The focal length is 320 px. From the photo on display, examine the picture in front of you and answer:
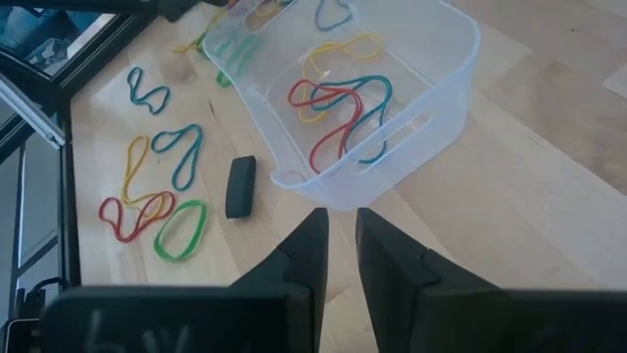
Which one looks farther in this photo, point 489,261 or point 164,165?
point 164,165

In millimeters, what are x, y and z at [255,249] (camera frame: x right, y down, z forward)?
(-47, 61, 265)

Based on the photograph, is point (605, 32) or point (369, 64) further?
point (369, 64)

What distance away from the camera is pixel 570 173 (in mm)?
189

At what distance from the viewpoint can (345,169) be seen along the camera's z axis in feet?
0.594

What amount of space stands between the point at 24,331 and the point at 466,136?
0.410m

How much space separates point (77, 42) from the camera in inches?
23.83

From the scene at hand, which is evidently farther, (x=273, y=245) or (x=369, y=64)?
(x=369, y=64)

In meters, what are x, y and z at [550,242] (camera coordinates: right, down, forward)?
(0.136, 0.038, 0.180)

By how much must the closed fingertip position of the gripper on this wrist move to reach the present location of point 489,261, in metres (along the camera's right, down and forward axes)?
(0.096, 0.033, 0.080)

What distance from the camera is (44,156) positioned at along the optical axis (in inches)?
19.86

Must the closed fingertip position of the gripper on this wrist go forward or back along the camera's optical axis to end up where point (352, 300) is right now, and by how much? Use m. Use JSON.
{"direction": "forward", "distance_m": 0.106}

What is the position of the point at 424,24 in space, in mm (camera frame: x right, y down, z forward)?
(100, -135, 281)

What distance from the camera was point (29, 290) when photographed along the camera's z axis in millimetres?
325

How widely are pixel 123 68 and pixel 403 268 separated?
0.584 meters

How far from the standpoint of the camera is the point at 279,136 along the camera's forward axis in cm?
30.2

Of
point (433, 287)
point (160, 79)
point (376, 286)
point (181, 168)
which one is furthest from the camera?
point (160, 79)

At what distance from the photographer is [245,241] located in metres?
0.273

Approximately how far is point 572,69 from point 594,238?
115 mm

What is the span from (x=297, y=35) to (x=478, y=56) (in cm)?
19.0

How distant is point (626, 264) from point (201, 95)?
39.8 cm

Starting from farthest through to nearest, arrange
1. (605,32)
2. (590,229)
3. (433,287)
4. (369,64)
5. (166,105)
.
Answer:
(166,105) → (369,64) → (605,32) → (590,229) → (433,287)

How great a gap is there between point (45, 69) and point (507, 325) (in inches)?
30.90

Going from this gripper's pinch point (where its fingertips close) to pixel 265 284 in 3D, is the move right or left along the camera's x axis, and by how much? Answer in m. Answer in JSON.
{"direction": "left", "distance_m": 0.019}

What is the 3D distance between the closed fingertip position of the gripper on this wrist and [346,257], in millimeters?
127

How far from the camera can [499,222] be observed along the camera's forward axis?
19.5 cm

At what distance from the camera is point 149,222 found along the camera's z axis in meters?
0.338
